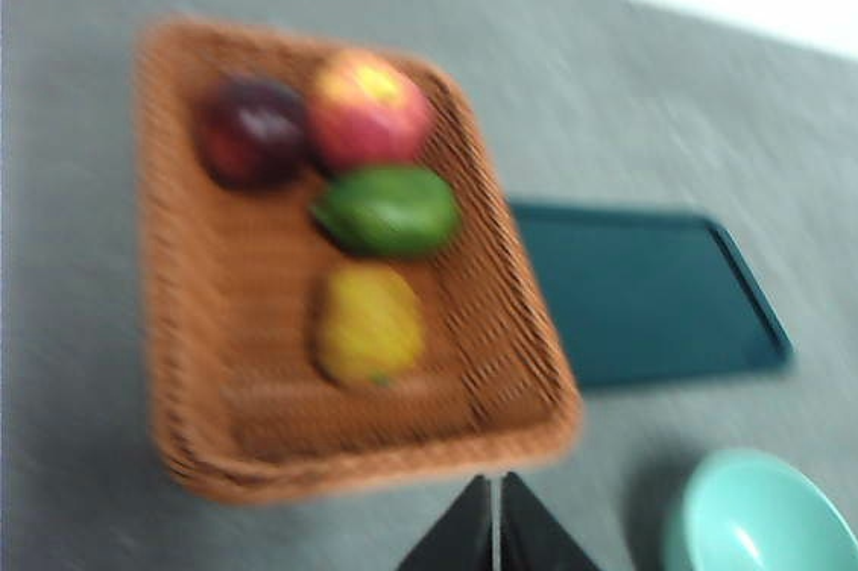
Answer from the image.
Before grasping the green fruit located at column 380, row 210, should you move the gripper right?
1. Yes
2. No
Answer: 2. No
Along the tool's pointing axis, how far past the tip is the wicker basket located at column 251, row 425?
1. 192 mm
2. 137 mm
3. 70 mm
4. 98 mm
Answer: 1. 192 mm
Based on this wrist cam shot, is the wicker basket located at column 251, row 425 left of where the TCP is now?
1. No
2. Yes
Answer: 2. Yes
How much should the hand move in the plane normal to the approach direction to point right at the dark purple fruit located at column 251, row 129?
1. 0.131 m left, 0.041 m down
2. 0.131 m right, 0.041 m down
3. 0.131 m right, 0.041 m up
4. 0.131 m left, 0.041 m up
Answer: 4. 0.131 m left, 0.041 m up
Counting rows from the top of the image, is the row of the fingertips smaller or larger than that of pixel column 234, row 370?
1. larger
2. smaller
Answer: 1. larger
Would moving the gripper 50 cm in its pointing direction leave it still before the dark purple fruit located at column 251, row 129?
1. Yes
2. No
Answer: 2. No
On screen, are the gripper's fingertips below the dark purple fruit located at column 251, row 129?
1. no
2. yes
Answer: 2. yes
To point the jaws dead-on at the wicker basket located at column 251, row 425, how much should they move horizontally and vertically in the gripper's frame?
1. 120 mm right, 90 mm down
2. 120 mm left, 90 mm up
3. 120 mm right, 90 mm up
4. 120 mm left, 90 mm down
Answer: 4. 120 mm left, 90 mm down
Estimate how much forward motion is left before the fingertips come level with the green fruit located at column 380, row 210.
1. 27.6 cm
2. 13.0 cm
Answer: 1. 27.6 cm
